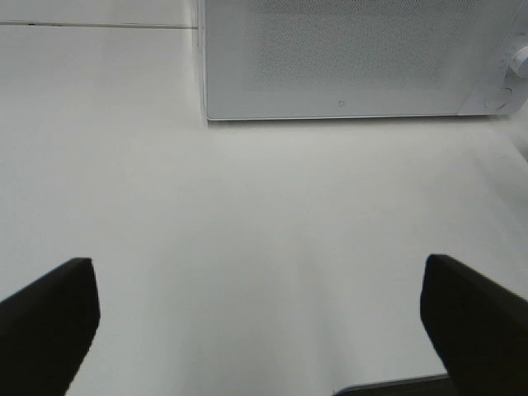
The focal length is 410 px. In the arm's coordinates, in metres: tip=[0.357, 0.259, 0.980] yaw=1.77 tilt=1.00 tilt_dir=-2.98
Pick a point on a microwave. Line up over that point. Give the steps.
Microwave: at (346, 58)
Spot straight below the gripper: below the image
Error right in the image: about 0.110 m
Error up in the image: about 0.341 m
Image right, in the arm's axes = (cos(yaw), sin(yaw)) = (cos(1.77), sin(1.77)) = (-0.198, 0.980)
Image up, in the arm's axes = (-sin(yaw), cos(yaw)) = (-0.980, -0.198)
Move = error right * image right + error up * image up = 0.110 * (-0.198, 0.980) + 0.341 * (-0.980, -0.198) = (-0.356, 0.040) m
Goal = tip + move = (0.357, 0.259) + (-0.356, 0.040) = (0.001, 0.299) m
Distance to move = sqrt((-0.356)^2 + 0.040^2) = 0.358 m
Already lined up (within 0.02 m)? 0.358 >= 0.02, so no
